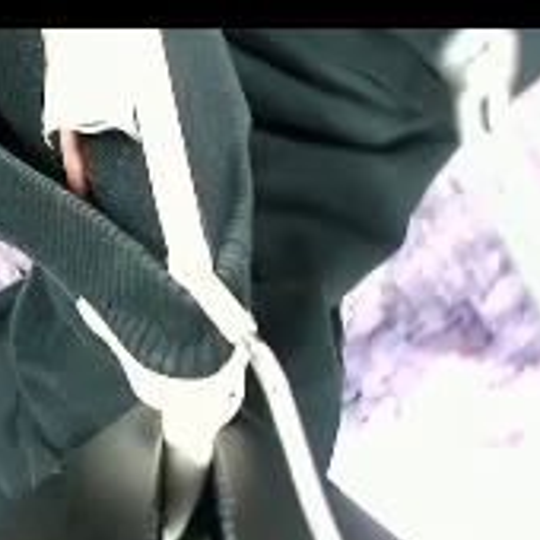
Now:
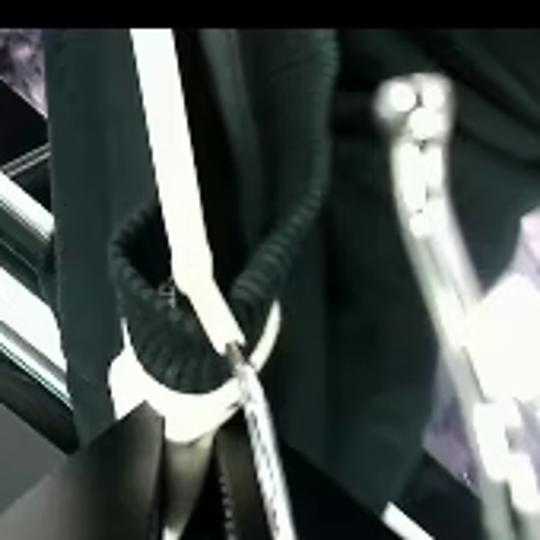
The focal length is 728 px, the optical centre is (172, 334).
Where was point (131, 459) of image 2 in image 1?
on the gripper
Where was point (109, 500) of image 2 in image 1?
on the gripper
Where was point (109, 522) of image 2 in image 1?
on the gripper
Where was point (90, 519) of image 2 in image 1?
on the gripper
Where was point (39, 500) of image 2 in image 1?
on the gripper
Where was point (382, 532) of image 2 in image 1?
on the gripper
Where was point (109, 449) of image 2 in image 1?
on the gripper
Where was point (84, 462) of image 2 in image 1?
on the gripper
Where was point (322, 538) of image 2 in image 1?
on the gripper
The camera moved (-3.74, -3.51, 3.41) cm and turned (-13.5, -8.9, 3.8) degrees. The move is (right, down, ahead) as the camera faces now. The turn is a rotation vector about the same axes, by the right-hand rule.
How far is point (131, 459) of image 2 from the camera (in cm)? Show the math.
In image 1: it moves with the camera, so can't triangulate
Estimated depth ≈ 12.5 cm
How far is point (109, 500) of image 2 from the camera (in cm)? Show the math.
In image 1: it moves with the camera, so can't triangulate
Estimated depth ≈ 10.8 cm
